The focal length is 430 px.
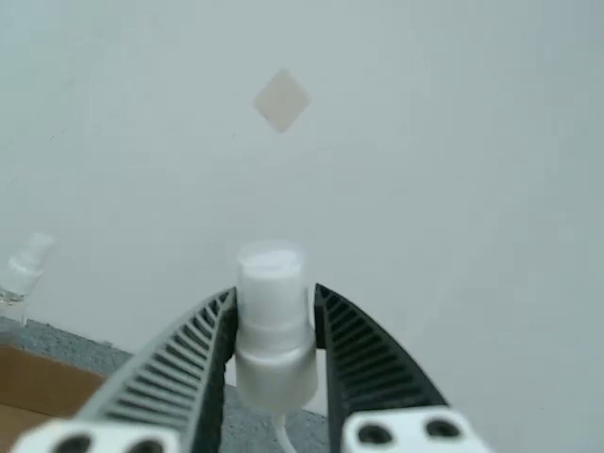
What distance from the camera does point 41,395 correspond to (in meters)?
0.360

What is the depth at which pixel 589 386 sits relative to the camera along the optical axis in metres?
0.749

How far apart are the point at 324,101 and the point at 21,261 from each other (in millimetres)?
378

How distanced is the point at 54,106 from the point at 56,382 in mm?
255

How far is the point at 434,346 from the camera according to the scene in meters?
0.716

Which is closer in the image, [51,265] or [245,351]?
[245,351]

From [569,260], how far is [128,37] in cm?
69.8

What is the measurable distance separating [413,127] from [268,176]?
0.696 ft

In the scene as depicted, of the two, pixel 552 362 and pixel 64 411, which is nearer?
pixel 64 411

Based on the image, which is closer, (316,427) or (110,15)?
(110,15)

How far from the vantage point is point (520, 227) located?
0.680 metres

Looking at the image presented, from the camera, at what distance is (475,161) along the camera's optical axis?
630mm

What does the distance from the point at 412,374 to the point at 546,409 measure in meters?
0.816

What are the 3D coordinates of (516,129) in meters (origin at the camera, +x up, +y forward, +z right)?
(0.147, 0.631, 0.320)

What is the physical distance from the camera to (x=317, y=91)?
1.730 ft

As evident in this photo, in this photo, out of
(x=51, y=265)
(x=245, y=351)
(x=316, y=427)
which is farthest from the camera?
(x=316, y=427)

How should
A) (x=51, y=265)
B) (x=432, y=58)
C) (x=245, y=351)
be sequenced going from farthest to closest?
1. (x=432, y=58)
2. (x=51, y=265)
3. (x=245, y=351)

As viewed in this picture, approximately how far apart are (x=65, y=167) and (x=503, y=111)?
1.874 feet

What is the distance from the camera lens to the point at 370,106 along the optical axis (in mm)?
561

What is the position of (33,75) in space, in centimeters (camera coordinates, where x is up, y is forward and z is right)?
(14.2, 39.5, -24.7)

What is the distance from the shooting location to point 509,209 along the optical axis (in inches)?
26.53

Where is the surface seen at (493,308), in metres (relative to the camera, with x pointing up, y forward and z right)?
(-0.128, 0.695, 0.315)

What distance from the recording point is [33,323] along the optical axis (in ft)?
1.536
